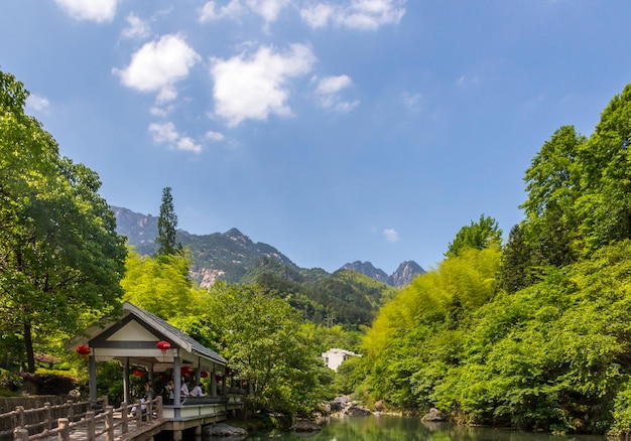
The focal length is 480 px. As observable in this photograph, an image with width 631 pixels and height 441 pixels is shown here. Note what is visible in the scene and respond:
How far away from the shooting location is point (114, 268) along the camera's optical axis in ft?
36.4

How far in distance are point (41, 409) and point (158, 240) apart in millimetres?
36223

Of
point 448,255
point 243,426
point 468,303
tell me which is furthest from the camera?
point 448,255

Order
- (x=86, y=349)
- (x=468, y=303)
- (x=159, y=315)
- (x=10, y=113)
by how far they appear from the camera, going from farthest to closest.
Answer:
(x=468, y=303) → (x=159, y=315) → (x=86, y=349) → (x=10, y=113)

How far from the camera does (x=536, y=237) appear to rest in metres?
25.1

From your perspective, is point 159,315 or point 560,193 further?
point 560,193

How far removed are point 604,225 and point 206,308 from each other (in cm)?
1652

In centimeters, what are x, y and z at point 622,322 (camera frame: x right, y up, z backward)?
(854, -285, -1338)

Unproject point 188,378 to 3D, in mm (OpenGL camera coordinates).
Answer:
(-4796, -5980, -18219)

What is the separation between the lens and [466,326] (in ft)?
86.0

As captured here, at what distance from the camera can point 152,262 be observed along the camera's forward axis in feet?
84.2

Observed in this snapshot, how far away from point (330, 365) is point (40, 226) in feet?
181

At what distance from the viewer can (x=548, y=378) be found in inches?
652

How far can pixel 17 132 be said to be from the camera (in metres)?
7.49

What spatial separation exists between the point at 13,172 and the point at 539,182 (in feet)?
81.0

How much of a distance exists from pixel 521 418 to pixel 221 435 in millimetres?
10635

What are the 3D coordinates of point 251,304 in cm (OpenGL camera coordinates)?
(-244, -321, -1833)

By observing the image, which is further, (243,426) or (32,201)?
(243,426)

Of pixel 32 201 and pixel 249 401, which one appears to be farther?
pixel 249 401

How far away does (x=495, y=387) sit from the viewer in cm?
1725

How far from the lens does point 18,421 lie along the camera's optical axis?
764cm

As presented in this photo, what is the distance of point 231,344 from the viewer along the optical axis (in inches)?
733

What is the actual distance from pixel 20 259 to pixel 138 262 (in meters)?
14.7
